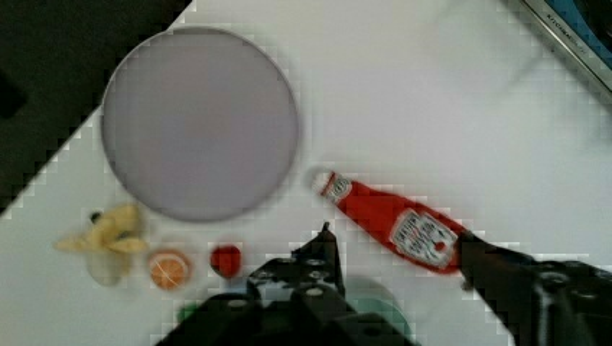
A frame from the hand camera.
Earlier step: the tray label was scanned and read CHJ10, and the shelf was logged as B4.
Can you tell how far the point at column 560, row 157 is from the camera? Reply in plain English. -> Measured from the camera, the point at column 560, row 157 is 58.5 centimeters away.
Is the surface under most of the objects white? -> Yes, it is.
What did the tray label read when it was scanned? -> The tray label read CHJ10.
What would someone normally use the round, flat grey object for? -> It looks like a plate, which is normally used for serving food.
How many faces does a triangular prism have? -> Five faces
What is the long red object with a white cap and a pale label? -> A red bottle
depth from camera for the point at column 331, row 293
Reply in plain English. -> The depth of the point at column 331, row 293 is 11.1 centimeters.
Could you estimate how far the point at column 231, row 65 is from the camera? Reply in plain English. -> The photo places the point at column 231, row 65 at a depth of 56.2 centimeters.
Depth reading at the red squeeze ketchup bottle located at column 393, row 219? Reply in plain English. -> The distance from the camera to the red squeeze ketchup bottle located at column 393, row 219 is 55.1 centimeters.
